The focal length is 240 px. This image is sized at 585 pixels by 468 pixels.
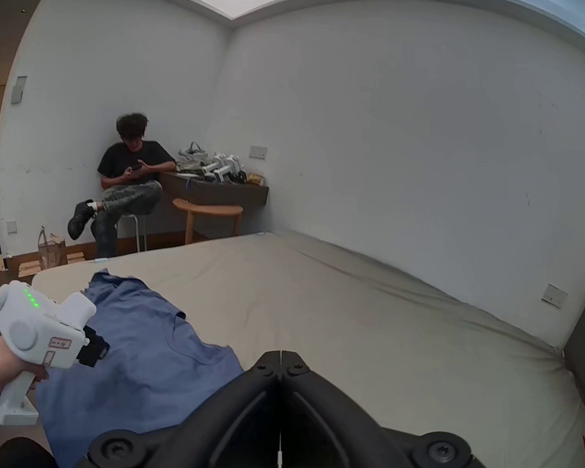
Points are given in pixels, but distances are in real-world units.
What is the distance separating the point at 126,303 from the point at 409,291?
3.756ft

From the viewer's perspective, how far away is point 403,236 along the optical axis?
1.235 meters

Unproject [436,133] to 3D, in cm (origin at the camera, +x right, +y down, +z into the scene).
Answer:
(78.1, -56.0, 106.8)

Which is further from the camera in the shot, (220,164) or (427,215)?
(220,164)

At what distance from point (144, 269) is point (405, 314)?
98.1 cm

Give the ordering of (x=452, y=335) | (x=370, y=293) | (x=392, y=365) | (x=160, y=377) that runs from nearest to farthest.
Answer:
1. (x=160, y=377)
2. (x=392, y=365)
3. (x=452, y=335)
4. (x=370, y=293)

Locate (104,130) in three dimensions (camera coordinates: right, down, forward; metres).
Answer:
(-1.464, -0.865, 1.358)

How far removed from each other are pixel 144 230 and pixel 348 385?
194.2 cm

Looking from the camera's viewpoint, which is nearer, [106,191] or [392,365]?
[392,365]

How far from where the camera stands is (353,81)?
1.290 meters

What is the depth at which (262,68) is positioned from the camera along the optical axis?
5.518 ft

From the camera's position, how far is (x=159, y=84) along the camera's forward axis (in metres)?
1.584

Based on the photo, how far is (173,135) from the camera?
1875mm

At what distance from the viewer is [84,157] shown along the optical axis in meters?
1.297

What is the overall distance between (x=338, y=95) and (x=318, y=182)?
0.598 m

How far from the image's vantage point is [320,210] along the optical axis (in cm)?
153.0

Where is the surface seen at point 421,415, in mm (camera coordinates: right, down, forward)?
(297, 396, 368)

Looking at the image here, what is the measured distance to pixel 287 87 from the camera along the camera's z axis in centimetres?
156.9

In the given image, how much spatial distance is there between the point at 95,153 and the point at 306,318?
1956mm

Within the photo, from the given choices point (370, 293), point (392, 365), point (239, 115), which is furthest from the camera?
point (239, 115)

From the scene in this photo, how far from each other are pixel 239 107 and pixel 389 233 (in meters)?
1.615

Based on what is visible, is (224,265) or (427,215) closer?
(224,265)

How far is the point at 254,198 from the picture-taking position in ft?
5.530
